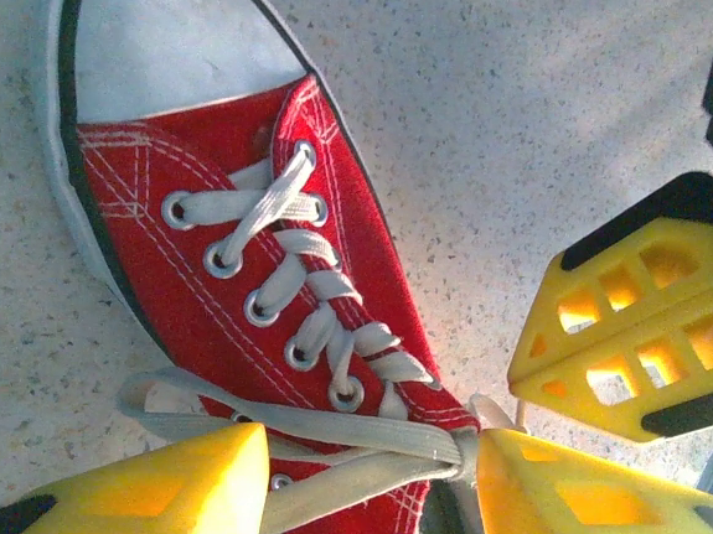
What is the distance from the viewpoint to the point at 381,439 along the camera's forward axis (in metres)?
0.114

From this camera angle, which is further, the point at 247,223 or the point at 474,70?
the point at 474,70

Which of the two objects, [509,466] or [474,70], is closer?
[509,466]

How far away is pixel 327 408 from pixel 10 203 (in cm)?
10.7

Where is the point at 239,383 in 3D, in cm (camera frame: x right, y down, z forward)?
(-3.0, 3.0, 12.3)

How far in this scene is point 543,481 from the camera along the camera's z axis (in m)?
0.068

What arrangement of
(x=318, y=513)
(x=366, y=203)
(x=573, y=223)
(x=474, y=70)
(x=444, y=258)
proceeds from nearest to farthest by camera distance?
(x=318, y=513) < (x=366, y=203) < (x=444, y=258) < (x=474, y=70) < (x=573, y=223)

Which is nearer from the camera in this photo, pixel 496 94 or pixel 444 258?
pixel 444 258

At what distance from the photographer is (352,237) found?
156 millimetres

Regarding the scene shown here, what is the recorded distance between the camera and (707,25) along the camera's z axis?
39.7 centimetres

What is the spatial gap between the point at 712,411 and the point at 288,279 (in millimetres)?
101

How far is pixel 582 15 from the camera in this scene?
0.301 m

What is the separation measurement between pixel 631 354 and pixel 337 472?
7.4 cm

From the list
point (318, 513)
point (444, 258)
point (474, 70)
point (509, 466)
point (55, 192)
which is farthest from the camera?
point (474, 70)

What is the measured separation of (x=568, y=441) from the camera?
24.6 cm

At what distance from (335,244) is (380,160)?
7.0 centimetres

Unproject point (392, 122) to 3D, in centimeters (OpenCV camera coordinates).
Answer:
(1.6, -6.3, 21.2)

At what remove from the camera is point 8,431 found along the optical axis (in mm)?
131

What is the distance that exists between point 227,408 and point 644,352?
0.341ft

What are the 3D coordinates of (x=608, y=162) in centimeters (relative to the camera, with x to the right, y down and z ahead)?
(15.6, -6.5, 29.6)

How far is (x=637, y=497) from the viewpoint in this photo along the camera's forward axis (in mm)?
64

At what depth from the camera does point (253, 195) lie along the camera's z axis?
12.7cm

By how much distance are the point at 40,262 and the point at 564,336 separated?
0.147 metres
